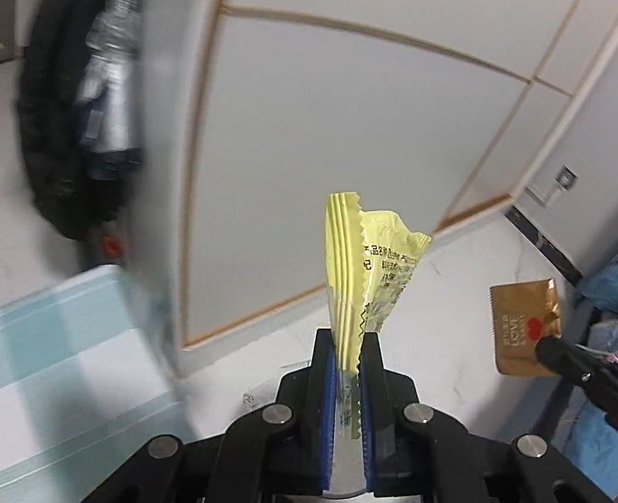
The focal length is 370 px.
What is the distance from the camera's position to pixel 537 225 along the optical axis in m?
1.479

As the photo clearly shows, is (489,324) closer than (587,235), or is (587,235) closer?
(489,324)

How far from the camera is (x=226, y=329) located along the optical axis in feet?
2.278

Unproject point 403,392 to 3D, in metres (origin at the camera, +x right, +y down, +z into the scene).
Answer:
(0.024, 0.037, 0.087)

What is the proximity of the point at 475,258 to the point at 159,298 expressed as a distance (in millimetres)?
1129

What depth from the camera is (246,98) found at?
0.337 m

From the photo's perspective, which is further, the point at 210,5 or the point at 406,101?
the point at 406,101

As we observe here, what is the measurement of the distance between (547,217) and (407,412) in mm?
1733

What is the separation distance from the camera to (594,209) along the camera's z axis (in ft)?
4.013

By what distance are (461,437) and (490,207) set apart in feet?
4.873

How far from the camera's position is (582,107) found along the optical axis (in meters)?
1.125

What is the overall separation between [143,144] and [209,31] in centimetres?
20.9

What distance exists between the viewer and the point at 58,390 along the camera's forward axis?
257 mm

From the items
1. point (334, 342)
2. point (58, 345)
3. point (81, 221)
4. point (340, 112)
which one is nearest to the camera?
point (334, 342)

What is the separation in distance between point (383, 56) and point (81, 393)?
1.585 feet

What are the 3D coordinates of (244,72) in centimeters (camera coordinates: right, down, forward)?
(-6.3, -16.7, 31.1)

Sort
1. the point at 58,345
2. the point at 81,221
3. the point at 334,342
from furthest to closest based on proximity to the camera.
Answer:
1. the point at 81,221
2. the point at 58,345
3. the point at 334,342

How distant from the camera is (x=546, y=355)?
0.583ft

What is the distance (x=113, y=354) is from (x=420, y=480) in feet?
1.043

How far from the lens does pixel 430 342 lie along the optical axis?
0.953 meters

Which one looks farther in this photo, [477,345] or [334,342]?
[477,345]

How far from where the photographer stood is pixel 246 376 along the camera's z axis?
2.513 ft

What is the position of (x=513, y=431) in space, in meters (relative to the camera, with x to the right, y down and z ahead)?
(0.452, 0.410, 0.657)
